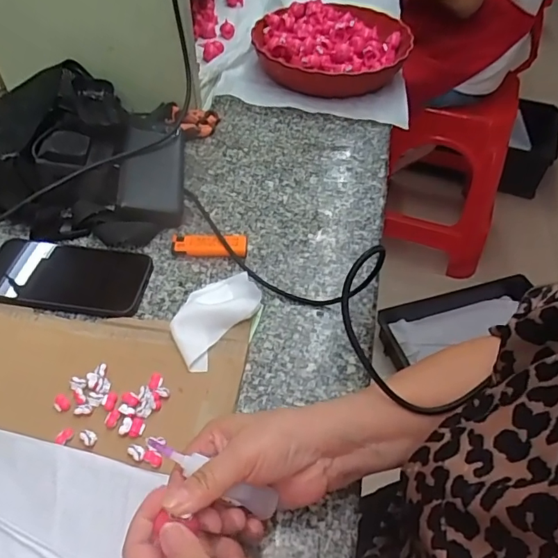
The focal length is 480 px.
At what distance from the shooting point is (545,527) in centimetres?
20.8

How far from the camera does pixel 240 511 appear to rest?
11.99 inches

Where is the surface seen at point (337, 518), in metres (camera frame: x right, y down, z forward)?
(0.043, 0.176, 0.354)

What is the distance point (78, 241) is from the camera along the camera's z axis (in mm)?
529

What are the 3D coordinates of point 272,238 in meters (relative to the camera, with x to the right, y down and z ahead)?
(-0.007, -0.045, 0.537)

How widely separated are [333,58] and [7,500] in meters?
0.68

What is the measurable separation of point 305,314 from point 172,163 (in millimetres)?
249

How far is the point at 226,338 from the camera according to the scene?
444mm

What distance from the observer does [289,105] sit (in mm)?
698

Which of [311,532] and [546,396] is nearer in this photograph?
[546,396]

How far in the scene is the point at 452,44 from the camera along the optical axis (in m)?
1.13

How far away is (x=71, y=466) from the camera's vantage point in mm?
353

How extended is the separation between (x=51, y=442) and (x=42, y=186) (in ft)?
0.97

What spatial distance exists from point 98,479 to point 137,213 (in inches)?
10.90

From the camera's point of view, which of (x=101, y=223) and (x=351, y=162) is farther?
(x=351, y=162)

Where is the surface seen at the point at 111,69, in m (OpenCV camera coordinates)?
(-0.230, -0.288, 0.647)

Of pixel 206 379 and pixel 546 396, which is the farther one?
pixel 206 379

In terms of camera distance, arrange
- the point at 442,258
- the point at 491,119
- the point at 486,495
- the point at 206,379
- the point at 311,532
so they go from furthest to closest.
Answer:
the point at 442,258 > the point at 491,119 > the point at 206,379 > the point at 311,532 > the point at 486,495

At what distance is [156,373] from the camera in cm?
40.8

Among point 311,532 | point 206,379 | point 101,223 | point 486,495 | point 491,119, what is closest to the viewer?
point 486,495

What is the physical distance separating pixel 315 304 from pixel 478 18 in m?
0.93

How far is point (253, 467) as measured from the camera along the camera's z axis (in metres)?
0.29

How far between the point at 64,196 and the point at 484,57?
1051 millimetres
